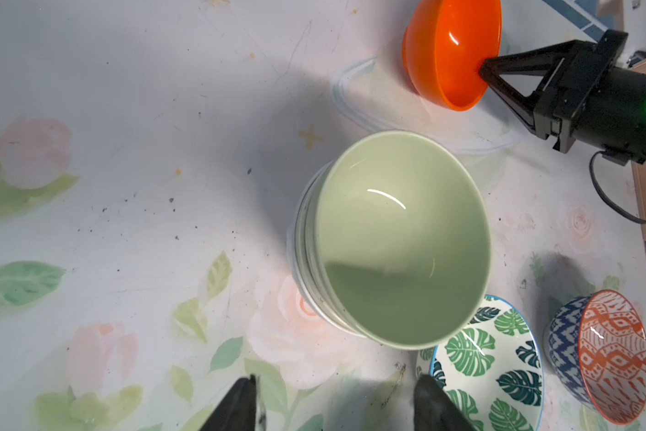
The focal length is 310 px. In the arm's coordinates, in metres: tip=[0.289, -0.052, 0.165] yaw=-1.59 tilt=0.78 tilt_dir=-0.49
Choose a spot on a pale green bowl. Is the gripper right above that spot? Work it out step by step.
Pale green bowl: at (399, 239)
Spot straight below the gripper: (251, 317)
Offset right in the image ≈ 0.092 m
Offset up in the image ≈ 0.051 m
Image right, in the arm's axes = (cos(yaw), sin(yaw)) = (cos(-1.59), sin(-1.59)) = (-0.019, -1.000)
Image up, in the arm's axes = (-sin(yaw), cos(yaw)) = (1.000, -0.019)
Move = offset right · image right + offset up · image up = 0.092 · (-0.019, -1.000) + 0.051 · (1.000, -0.019) = (0.049, -0.093) m
Goal = tip + move = (0.289, -0.052) + (0.049, -0.093) = (0.338, -0.145) m
Length of the move = √(0.049² + (-0.093)²) = 0.105 m
Lined up (within 0.02 m)? 0.105 ≥ 0.02, so no
